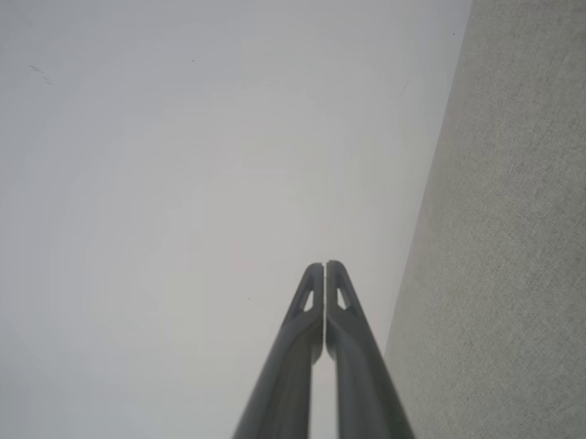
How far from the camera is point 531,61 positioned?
0.619 ft

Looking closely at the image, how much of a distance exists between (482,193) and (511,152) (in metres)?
0.049

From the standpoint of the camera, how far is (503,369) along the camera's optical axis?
209 mm

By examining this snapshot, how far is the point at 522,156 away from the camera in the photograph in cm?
19.5

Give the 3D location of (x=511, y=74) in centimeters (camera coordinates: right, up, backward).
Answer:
(16.8, 11.2, -21.4)

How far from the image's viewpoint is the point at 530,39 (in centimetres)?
19.2

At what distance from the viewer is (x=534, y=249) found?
18.1 cm

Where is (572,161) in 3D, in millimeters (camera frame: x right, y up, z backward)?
(156, 32, -151)

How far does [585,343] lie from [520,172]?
0.114 metres

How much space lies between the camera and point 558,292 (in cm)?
15.9

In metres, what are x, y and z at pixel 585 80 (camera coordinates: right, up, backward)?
(0.158, 0.076, -0.144)

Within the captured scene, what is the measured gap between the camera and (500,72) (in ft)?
0.755

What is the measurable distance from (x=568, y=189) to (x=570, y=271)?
4.6cm

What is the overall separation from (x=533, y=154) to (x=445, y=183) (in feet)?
0.507

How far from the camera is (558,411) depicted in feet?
0.516

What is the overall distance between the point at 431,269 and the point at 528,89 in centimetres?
25.0

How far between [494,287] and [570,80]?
151mm

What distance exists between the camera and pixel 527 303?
0.185 m
